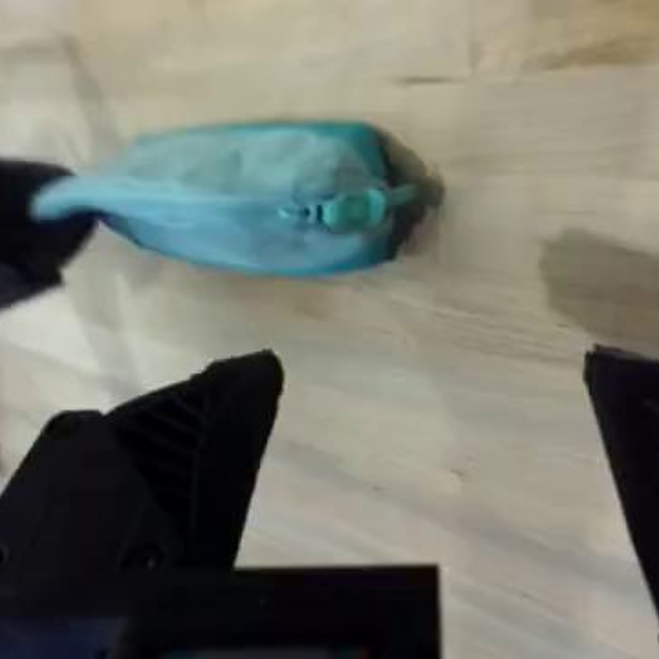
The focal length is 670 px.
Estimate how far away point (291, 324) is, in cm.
42.6
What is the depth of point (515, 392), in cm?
34.0
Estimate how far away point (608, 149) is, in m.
0.284
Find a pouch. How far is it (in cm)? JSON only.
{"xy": [248, 198], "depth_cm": 31.1}
